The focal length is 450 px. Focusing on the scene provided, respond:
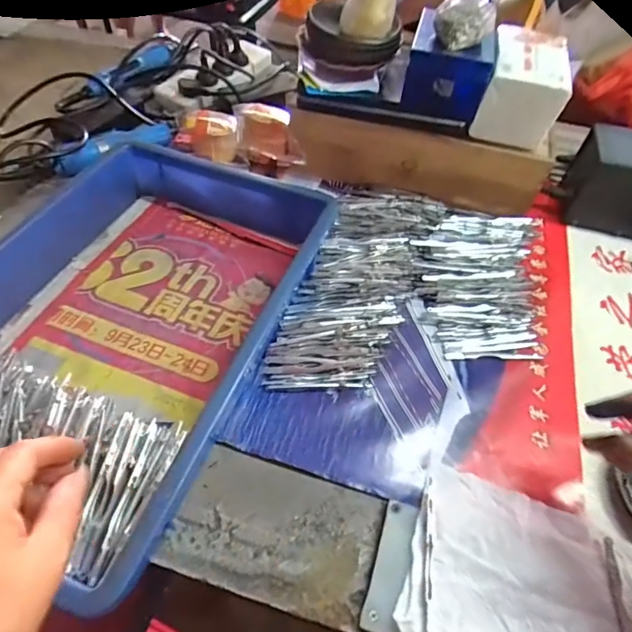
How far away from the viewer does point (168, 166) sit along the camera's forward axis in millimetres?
568

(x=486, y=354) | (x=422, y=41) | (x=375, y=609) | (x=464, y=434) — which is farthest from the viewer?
(x=422, y=41)

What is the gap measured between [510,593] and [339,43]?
622 mm

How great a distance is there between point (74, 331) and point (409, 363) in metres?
0.350

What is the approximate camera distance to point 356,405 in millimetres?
442

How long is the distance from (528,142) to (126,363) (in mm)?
537

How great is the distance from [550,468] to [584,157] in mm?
460

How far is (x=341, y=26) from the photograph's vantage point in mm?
561

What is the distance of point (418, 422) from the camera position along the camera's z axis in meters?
0.433

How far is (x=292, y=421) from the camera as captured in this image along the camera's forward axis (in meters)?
0.427

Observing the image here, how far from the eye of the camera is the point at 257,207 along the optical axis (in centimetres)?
55.4

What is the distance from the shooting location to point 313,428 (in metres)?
0.424

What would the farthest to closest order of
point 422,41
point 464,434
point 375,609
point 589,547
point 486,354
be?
point 422,41 → point 486,354 → point 464,434 → point 589,547 → point 375,609

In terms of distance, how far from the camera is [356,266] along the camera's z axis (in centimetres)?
53.3

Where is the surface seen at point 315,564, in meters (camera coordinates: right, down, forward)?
(0.000, 0.193, 0.353)

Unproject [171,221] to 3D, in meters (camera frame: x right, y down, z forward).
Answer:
(-0.186, -0.122, 0.584)

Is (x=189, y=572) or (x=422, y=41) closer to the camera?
(x=189, y=572)

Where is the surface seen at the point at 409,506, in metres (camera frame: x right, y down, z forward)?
(0.078, 0.157, 0.375)

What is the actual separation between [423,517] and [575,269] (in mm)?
414

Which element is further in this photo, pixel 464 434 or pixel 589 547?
pixel 464 434

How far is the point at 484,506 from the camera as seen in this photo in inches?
14.98

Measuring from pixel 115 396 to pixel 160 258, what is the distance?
0.607ft
